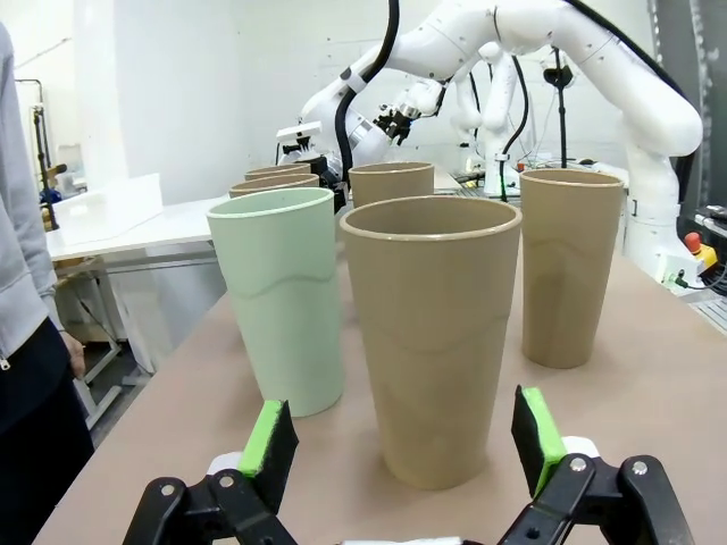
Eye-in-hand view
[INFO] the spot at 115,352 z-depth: 86.1 in
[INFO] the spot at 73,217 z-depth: 41.1 in
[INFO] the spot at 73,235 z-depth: 42.1 in
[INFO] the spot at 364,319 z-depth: 7.7 in
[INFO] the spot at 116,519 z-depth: 7.9 in
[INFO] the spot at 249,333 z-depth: 10.9 in
